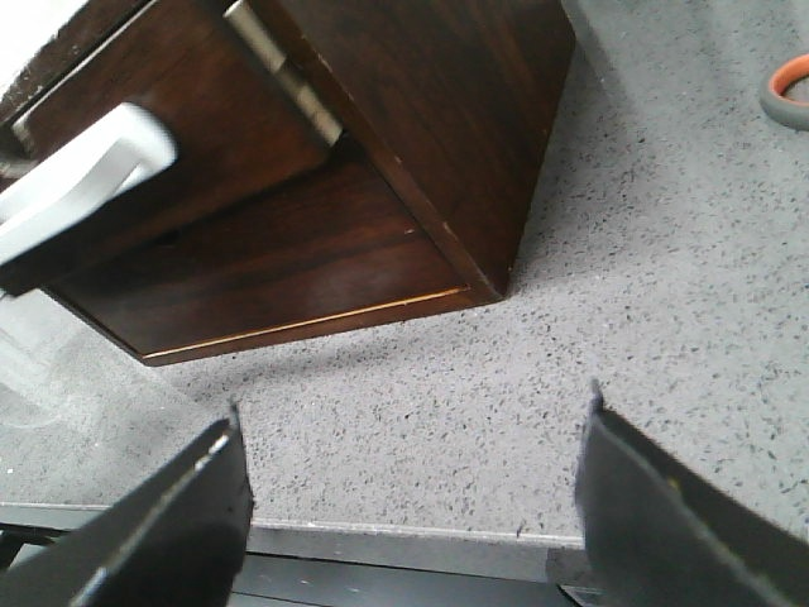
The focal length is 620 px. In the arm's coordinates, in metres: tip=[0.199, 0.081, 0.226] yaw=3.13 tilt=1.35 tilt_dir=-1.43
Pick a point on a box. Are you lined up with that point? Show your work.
Box: at (76, 190)
Spot straight below the gripper: below the image
Error right in the image: about -0.119 m
Error up in the image: about 0.153 m
Image right, in the arm's axes = (cos(yaw), sin(yaw)) = (cos(3.13), sin(3.13)) = (-1.000, 0.012)
Image up, in the arm's axes = (-sin(yaw), cos(yaw)) = (-0.012, -1.000)
Move = error right * image right + error up * image up = -0.119 * (-1.000, 0.012) + 0.153 * (-0.012, -1.000) = (0.117, -0.154) m
Goal = tip + move = (0.199, 0.081) + (0.117, -0.154) = (0.316, -0.073) m
Distance to move = sqrt(0.117^2 + (-0.154)^2) = 0.193 m
Lined up (within 0.02 m)? 0.193 >= 0.02, so no
